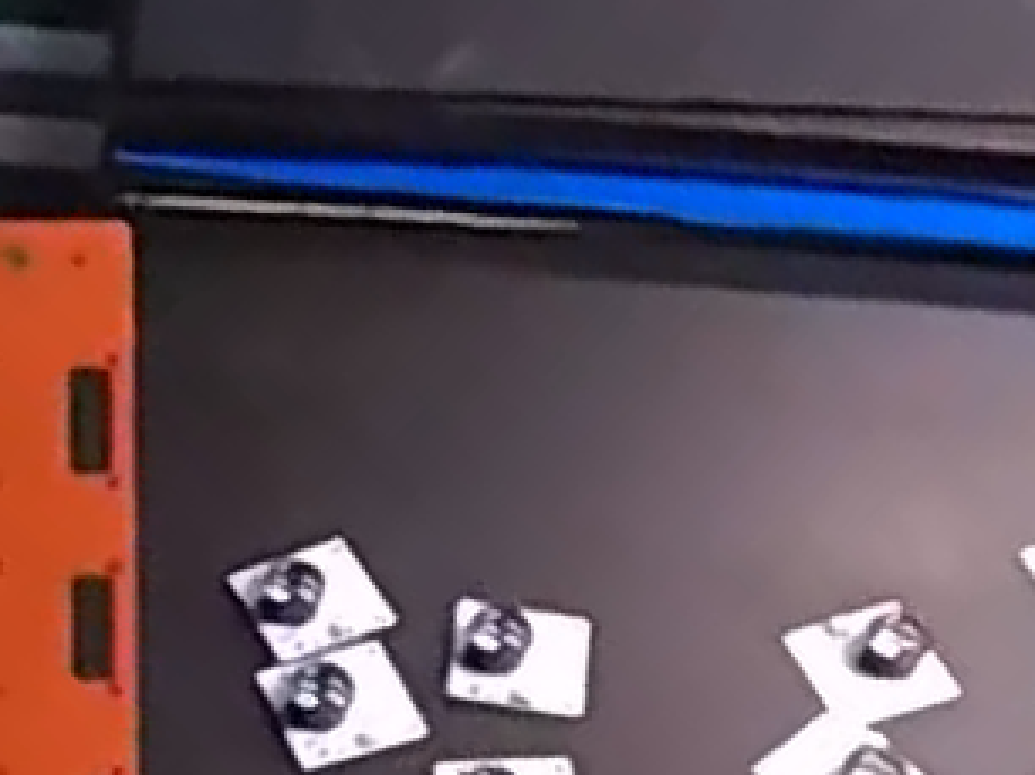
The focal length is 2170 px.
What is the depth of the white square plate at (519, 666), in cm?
79.1
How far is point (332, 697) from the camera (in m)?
0.77
